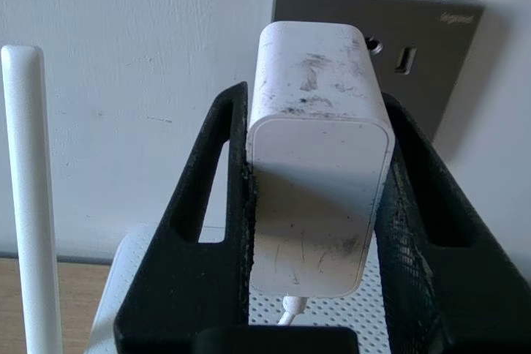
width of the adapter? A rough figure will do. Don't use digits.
Three centimetres.

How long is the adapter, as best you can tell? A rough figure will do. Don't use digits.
Seven centimetres.

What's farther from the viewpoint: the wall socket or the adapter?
The wall socket.

